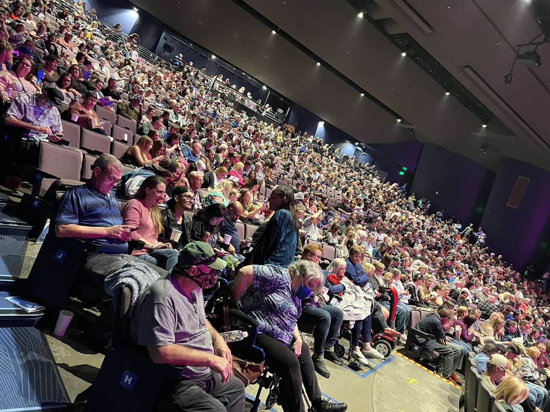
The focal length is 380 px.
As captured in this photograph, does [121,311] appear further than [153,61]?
No

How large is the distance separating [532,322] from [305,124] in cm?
1875

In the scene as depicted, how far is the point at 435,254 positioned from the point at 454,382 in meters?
10.5

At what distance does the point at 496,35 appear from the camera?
1371 cm

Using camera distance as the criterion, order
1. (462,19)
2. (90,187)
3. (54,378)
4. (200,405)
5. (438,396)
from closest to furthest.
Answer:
(200,405) → (54,378) → (90,187) → (438,396) → (462,19)

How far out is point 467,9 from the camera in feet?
42.9

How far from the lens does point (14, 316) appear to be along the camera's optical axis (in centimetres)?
224

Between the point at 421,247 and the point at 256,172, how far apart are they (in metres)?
8.58

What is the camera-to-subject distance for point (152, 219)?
3.17m

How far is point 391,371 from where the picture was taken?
487 centimetres

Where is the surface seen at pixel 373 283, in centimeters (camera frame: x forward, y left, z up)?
(577, -149, -117)

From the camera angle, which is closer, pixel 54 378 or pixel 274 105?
pixel 54 378

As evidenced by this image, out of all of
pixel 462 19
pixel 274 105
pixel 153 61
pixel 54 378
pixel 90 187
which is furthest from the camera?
pixel 274 105

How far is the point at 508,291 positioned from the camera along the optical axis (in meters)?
16.0

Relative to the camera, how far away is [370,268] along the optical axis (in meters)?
5.43

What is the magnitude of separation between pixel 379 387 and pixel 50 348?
331 cm

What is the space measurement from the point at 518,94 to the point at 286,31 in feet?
36.6

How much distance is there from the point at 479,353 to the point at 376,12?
53.7 ft

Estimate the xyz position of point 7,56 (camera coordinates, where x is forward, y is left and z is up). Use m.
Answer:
(4.93, 3.45, 1.93)

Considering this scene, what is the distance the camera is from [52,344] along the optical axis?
2357mm

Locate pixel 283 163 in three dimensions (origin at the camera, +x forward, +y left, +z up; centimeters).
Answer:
(1541, -36, 173)

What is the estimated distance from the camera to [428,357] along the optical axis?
5.63 m

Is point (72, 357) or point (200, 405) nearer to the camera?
point (200, 405)
